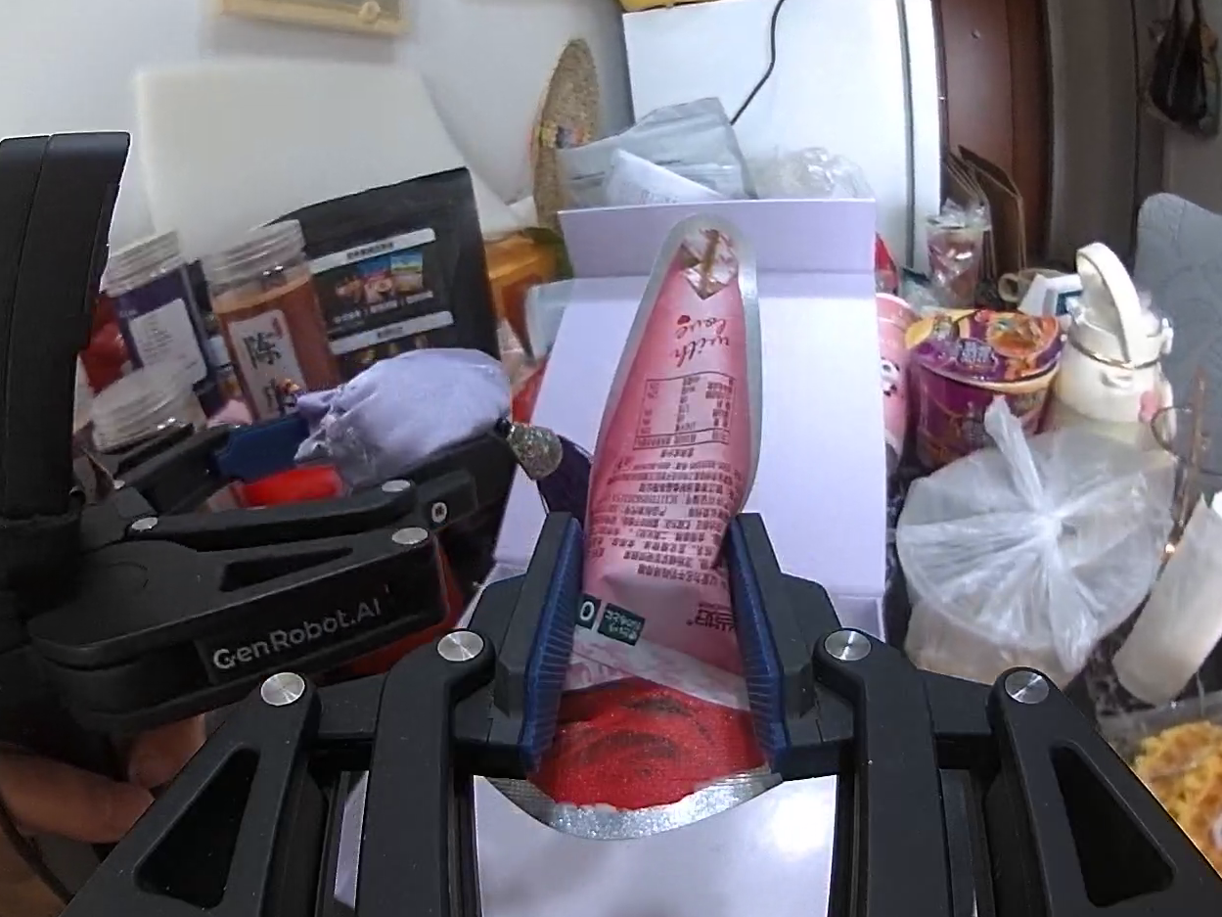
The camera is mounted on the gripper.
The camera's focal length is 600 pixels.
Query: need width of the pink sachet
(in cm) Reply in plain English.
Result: Probably around 3.5 cm.
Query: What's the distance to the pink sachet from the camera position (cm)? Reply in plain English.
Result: 12.7 cm from the camera.
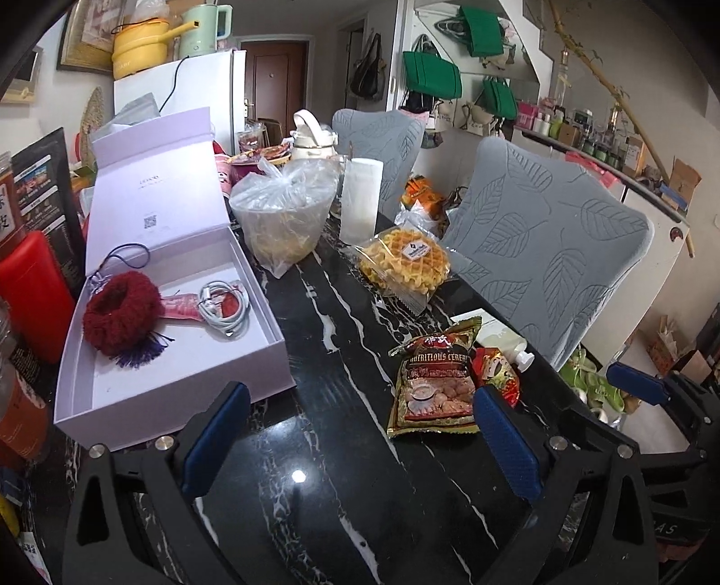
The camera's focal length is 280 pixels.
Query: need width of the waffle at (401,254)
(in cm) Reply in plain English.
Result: Probably around 10.4 cm.
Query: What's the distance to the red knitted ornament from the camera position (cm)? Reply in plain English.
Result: 19.8 cm from the camera.
